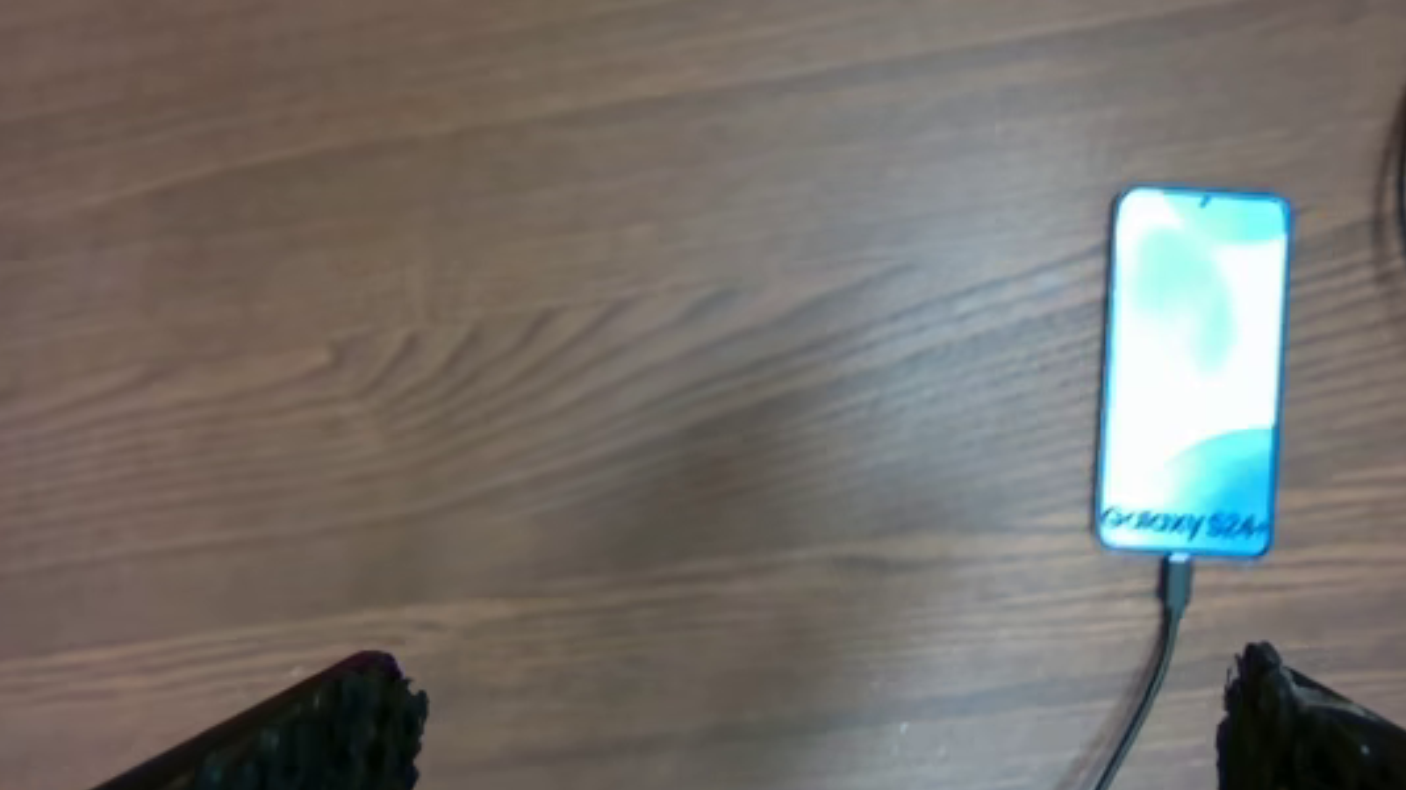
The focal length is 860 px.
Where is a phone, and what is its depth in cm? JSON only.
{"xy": [1199, 240], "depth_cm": 37.1}
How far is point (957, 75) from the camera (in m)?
0.385
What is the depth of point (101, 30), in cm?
39.5
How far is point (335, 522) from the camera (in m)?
0.386
